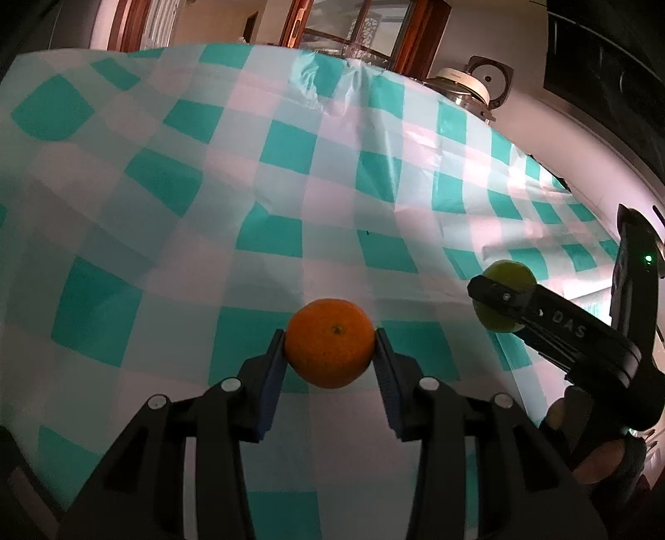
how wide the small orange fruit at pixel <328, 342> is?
0.038 metres.
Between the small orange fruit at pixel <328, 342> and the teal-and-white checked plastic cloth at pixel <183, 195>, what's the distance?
0.138 metres.
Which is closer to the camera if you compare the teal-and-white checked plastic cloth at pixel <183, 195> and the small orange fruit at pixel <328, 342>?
The small orange fruit.
